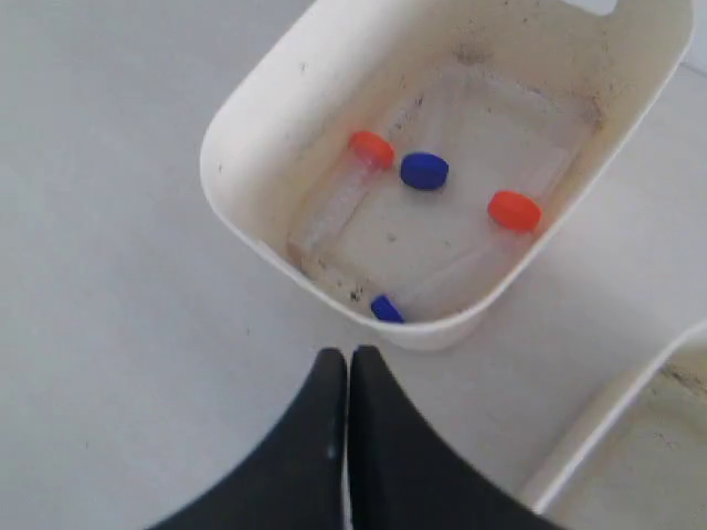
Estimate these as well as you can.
**Question:** Farther one, the spot at (298, 36) or the spot at (372, 262)? Answer in a sentence.
**Answer:** The spot at (372, 262) is more distant.

**Question:** How far does the spot at (85, 300) lie from the point of view of this shot? Answer in a sentence.
**Answer:** It's 43.1 centimetres away.

**Question:** What distance is the spot at (37, 476) from the camera at? Answer in a sentence.
**Answer:** It's about 39.0 centimetres away.

**Question:** What's the z-distance of the spot at (358, 247) from the camera? Tell me briefly.
**Answer:** 40.1 centimetres.

**Question:** I'd like the distance from the camera to the spot at (517, 50). Answer in a sentence.
**Answer:** The camera is 38.1 centimetres from the spot at (517, 50).

**Question:** What's the distance to the spot at (491, 218) from the camera position? Tell me briefly.
**Answer:** 38.9 centimetres or so.

